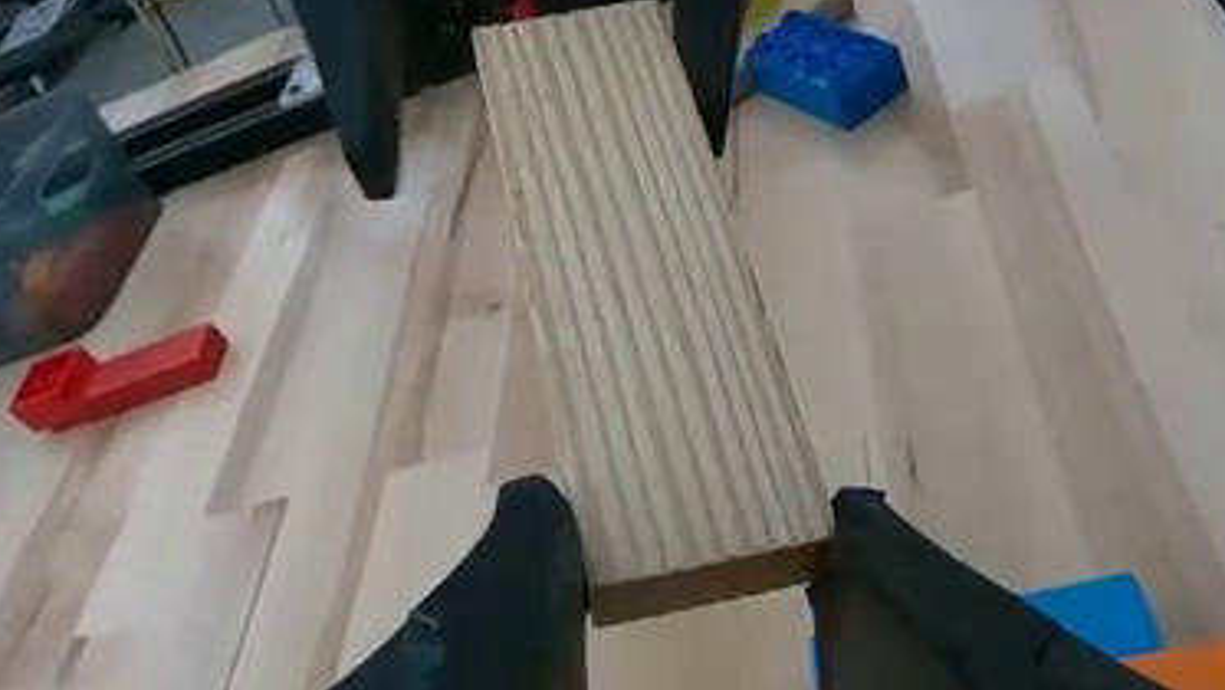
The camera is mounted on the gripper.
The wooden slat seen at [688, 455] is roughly 2 centimeters across.
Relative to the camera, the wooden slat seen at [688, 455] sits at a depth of 10 centimeters.
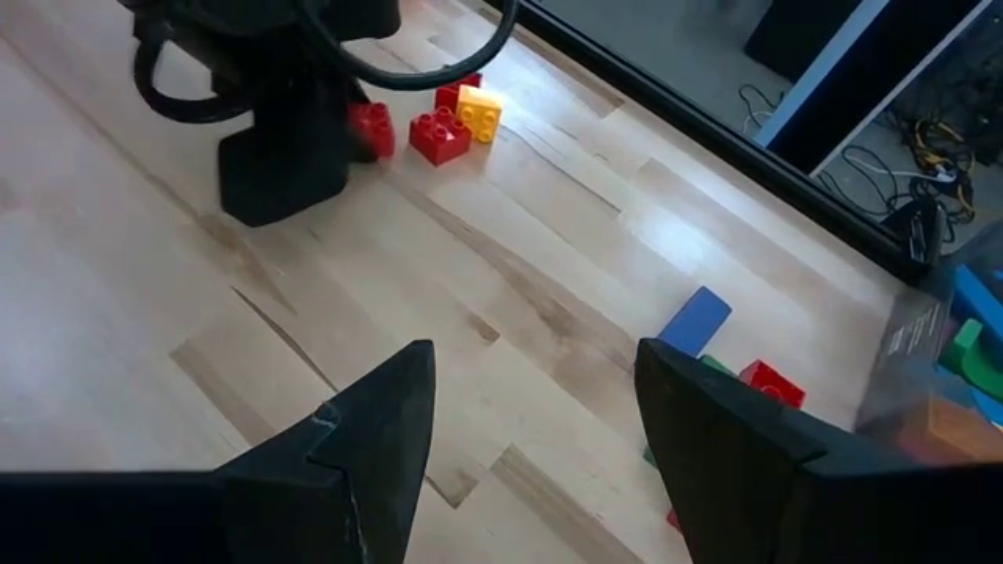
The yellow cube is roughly 3 centimeters across.
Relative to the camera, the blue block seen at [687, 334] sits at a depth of 31 centimeters.
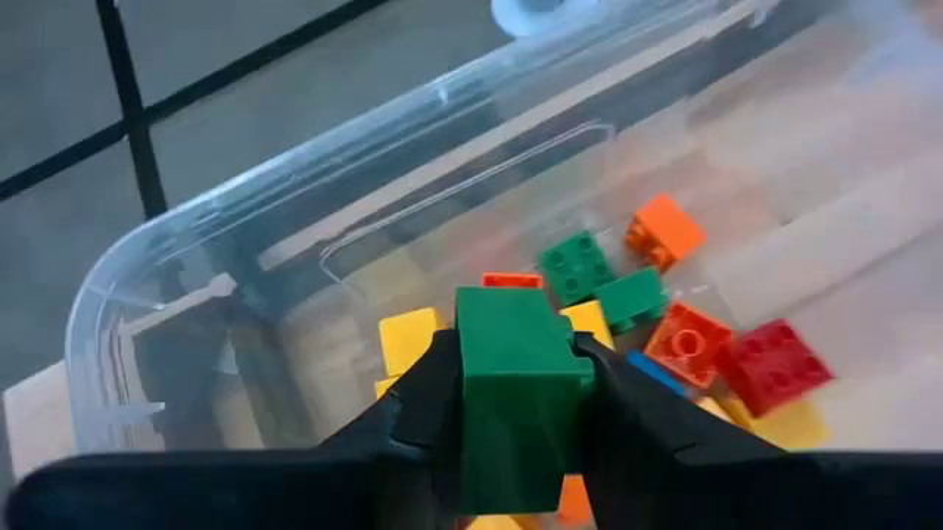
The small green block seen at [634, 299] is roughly 3 centimeters across.
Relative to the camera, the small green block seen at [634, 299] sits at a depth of 23 centimeters.
